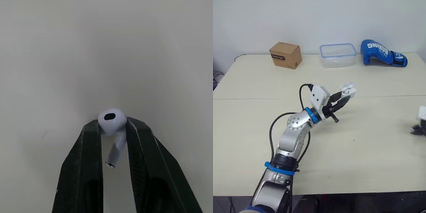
Which one's further back, point (95, 150) or point (58, 125)? Reply in plain English.
I think point (58, 125).
Could you estimate how far the loose earbud at (111, 119) is from the camera? Reply in plain English.
Maybe 92 mm.
Point (74, 114) is how far from the camera? Reply in plain English.
It's roughly 104 mm from the lens.
Estimate the distance between the camera and point (74, 104). Reply in plain English.
Roughly 104 mm from the viewpoint.
Along the viewing direction, how far away is point (36, 141)? Reply in plain English.
It's about 102 mm away.
How far are point (36, 141) and the loose earbud at (111, 119) from each other? Reply in plain English.
Estimated: 48 mm.
Please give distance of point (142, 122) from point (95, 150). Reply in plain English.
It comes to 31 mm.
Let me know the depth of point (78, 95). Reply in plain English.
Point (78, 95) sits about 104 mm away.
